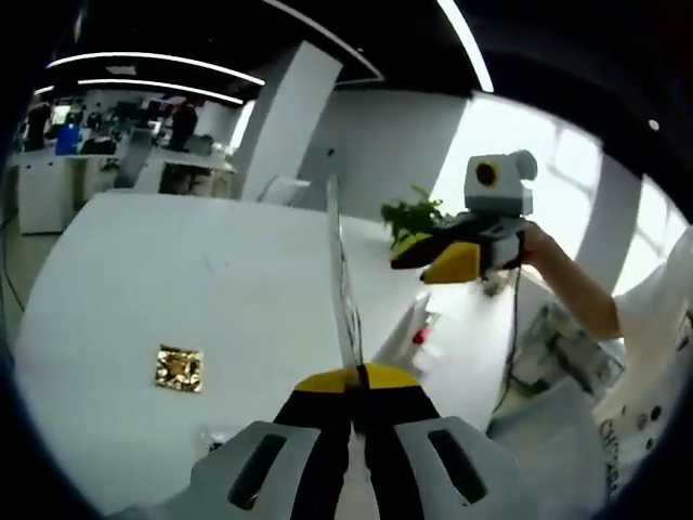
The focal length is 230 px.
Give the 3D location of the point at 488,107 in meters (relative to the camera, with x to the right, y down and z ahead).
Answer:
(1.613, -1.779, 1.899)

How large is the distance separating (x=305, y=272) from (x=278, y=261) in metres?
0.078

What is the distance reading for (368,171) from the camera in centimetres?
292.3

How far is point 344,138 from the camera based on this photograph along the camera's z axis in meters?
3.110

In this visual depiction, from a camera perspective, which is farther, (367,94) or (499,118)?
(367,94)

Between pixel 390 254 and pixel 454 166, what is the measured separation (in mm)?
1866

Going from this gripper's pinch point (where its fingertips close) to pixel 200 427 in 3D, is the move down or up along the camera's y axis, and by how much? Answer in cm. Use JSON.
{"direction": "down", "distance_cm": 12.7}

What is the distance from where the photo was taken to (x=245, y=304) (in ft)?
1.228

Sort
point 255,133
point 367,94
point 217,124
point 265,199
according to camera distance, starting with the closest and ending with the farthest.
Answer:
point 265,199 < point 255,133 < point 367,94 < point 217,124

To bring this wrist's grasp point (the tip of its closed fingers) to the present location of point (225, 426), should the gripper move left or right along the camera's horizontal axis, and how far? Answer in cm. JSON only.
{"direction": "left", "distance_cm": 13.3}

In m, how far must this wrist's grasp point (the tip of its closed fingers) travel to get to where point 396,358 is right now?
0.109

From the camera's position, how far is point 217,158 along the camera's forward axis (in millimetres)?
2650

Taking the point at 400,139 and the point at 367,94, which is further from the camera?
the point at 367,94

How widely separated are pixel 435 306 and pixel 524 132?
246.7 centimetres

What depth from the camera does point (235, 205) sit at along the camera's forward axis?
0.894m

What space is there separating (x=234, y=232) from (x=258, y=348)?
18.11 inches

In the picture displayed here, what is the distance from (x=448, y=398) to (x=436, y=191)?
2475 millimetres

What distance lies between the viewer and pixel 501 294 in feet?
3.983

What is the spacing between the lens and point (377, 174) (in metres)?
2.856

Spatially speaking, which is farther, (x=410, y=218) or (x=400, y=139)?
(x=400, y=139)

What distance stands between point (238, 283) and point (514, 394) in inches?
87.37

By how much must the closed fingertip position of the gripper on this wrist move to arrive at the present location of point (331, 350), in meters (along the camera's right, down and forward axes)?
(-0.030, 0.100, 0.234)

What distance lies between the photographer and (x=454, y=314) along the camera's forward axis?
672 mm

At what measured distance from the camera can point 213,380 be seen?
0.216 m

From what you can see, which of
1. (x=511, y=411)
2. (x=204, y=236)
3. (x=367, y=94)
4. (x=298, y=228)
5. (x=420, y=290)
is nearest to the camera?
(x=511, y=411)

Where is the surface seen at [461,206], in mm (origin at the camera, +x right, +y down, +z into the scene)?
(1205, -578, 2264)

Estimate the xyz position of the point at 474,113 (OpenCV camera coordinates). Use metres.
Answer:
(1.456, -1.725, 2.021)
